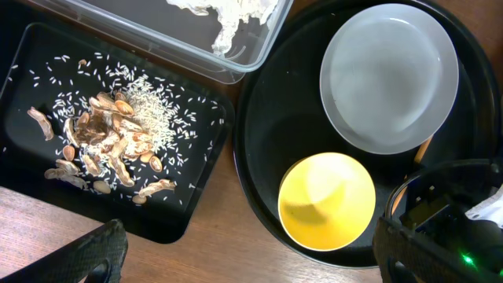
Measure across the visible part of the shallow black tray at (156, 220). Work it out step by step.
Real size ~ 19.4 cm
Opposite edges: (66, 207), (134, 55)
Apparent size = sqrt((134 - 66)**2 + (207 - 55)**2) = 167 px
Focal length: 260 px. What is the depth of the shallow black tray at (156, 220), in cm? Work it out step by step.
Distance = focal length * real size / apparent size = 260 * 19.4 / 167 = 30.2 cm
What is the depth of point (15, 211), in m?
0.310
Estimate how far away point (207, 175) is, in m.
0.322
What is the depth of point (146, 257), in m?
0.334
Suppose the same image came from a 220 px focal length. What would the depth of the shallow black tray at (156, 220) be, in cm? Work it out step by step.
Distance = focal length * real size / apparent size = 220 * 19.4 / 167 = 25.6 cm
